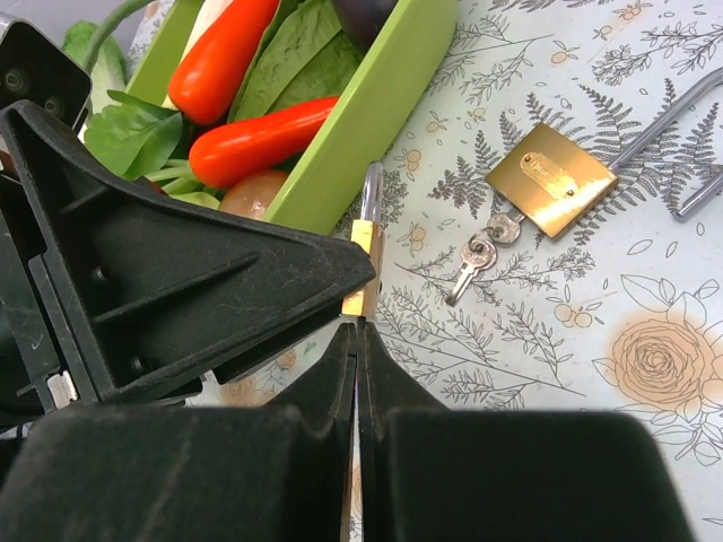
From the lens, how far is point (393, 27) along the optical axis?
24.5cm

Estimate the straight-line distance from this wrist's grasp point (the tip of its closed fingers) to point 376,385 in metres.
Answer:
0.057

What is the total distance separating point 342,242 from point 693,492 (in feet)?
0.623

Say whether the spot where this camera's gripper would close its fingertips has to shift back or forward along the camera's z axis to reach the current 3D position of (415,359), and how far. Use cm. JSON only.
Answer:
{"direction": "forward", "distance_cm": 12.9}

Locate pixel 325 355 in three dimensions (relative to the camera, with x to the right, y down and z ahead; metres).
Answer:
(-0.009, 0.020, 0.113)

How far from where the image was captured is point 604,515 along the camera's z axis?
0.098 ft

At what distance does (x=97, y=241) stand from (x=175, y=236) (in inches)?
0.96

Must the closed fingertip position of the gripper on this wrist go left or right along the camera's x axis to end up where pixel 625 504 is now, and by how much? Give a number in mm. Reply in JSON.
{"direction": "right", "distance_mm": 19}

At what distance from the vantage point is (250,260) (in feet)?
0.443

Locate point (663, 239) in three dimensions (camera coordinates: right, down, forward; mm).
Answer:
(150, -18, 219)

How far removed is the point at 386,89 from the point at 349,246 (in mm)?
177

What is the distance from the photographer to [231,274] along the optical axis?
0.136 meters

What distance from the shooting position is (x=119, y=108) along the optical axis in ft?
1.127

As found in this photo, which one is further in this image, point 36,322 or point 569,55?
point 569,55

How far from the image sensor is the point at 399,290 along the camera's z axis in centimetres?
29.6

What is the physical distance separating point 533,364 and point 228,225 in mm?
180

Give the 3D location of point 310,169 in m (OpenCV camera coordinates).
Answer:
(-0.031, -0.062, 0.261)

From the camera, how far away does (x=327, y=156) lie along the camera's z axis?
268 millimetres

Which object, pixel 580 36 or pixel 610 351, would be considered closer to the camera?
pixel 610 351

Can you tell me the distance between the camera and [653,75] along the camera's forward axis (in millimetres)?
240

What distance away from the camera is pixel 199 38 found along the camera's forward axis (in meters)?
0.337

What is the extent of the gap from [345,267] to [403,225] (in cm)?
17.9

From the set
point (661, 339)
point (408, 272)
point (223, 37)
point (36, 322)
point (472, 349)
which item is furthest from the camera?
point (223, 37)

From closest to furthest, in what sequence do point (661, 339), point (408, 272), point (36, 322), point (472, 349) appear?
point (36, 322) → point (661, 339) → point (472, 349) → point (408, 272)

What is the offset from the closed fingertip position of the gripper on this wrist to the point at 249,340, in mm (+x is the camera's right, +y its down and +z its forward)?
(-31, 0, -20)

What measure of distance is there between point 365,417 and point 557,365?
188 millimetres
